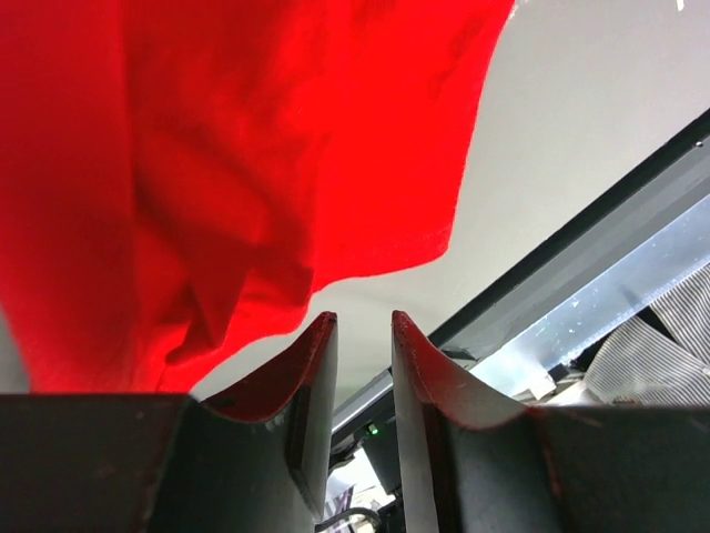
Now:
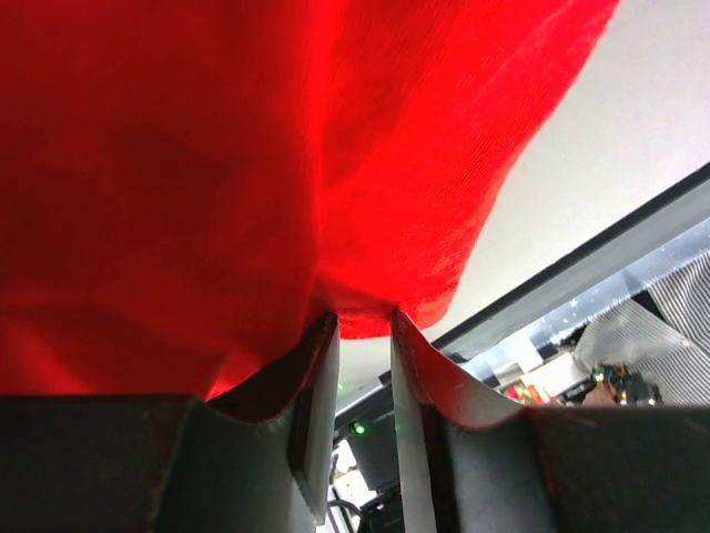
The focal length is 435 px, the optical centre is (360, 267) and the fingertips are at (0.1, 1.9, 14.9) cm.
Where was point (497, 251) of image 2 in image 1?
[490, 206]
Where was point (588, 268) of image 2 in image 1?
[584, 252]
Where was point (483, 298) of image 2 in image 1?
[480, 278]
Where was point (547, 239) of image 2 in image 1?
[537, 201]
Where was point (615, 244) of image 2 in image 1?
[605, 226]
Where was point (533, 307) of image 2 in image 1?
[534, 298]
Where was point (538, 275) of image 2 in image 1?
[533, 254]
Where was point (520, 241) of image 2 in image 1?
[512, 198]
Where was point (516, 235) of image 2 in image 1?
[506, 188]
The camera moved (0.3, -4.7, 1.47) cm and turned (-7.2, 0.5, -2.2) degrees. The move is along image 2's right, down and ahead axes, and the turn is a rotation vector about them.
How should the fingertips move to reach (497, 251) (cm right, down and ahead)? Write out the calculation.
Same point in image 1: (490, 206)
Lens distortion: small
Corrected for the turn = (490, 206) rotated by (7.2, -0.5, 2.2) degrees = (492, 154)
Shift in y = 154 - 251 = -97 px
Pixels from centre = 154 - 267 = -113 px
Depth = (focal length × move down - pixels from centre × move ahead) / shift = (435 × (-4.7) - (-113) × 1.47) / (-97) = (-2044.5 - (-166.11)) / (-97) = -1878.39 / (-97) = 19.4 cm
Right of the camera = (x - centre x) × depth / focal length = (497 - 360) × 19.4 / 435 = 6.1 cm
Down from the camera = (y - centre y) × depth / focal length = (251 - 267) × 19.4 / 435 = -0.7 cm
From the fingertips = (right, down, depth) - fingertips = (6.1, -0.7, 19.4) - (0.1, 1.9, 14.9) = (6.0, -2.6, 4.5) cm
Between the fingers? no
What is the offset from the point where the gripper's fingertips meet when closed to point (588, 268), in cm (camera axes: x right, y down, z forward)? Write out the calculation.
Same point in image 1: (584, 252)
Lens distortion: small
Corrected for the turn = (584, 252) rotated by (7.2, -0.5, 2.2) degrees = (583, 206)
Shift in y = 206 - 268 = -62 px
Pixels from centre = 206 - 267 = -61 px
Depth = (focal length × move down - pixels from centre × move ahead) / shift = (435 × (-4.7) - (-61) × 1.47) / (-62) = (-2044.5 - (-89.67)) / (-62) = -1954.83 / (-62) = 31.5 cm
Right of the camera ≈ 16.7 cm
Down from the camera ≈ 0.1 cm
From the fingertips = (right, down, depth) - fingertips = (16.7, 0.1, 31.5) - (0.1, 1.9, 14.9) = (16.6, -1.8, 16.6) cm
Between the fingers? no
